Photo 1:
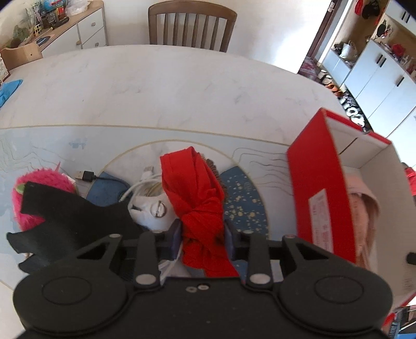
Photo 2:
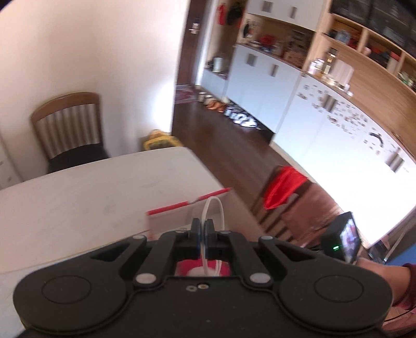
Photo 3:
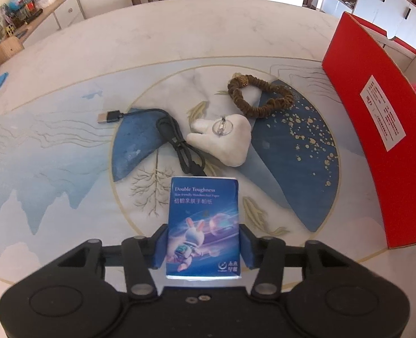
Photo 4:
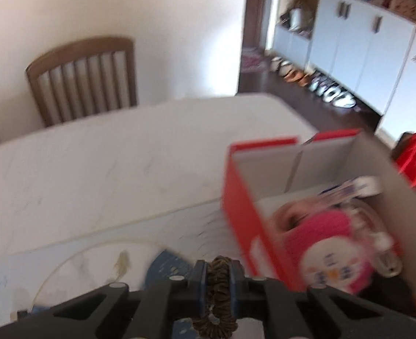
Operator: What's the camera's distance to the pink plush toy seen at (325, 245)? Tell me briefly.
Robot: About 240 mm.
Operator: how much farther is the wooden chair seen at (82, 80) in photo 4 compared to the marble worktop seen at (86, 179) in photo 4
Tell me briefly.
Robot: The wooden chair seen at (82, 80) in photo 4 is farther by 631 mm.
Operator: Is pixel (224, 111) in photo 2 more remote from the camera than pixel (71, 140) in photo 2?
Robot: Yes
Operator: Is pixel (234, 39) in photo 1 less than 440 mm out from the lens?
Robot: No
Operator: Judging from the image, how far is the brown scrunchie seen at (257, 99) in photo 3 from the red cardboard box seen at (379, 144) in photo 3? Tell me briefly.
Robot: About 159 mm, straight-line.
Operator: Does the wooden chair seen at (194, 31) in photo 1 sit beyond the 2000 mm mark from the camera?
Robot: No
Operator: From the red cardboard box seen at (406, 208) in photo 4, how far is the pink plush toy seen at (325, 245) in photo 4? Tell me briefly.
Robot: It's about 162 mm.
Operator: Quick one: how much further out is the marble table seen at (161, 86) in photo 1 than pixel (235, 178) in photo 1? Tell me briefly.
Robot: Close to 73 mm.
